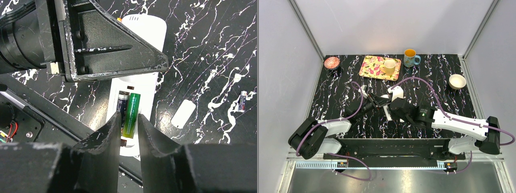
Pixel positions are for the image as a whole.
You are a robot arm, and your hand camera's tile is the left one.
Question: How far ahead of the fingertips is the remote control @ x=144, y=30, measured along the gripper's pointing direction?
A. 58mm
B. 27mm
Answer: A. 58mm

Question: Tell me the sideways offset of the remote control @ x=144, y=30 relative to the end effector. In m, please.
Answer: Right by 0.015m.

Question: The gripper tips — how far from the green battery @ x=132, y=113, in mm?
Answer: 7mm.

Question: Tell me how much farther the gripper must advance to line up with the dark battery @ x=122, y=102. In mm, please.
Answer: 13mm.

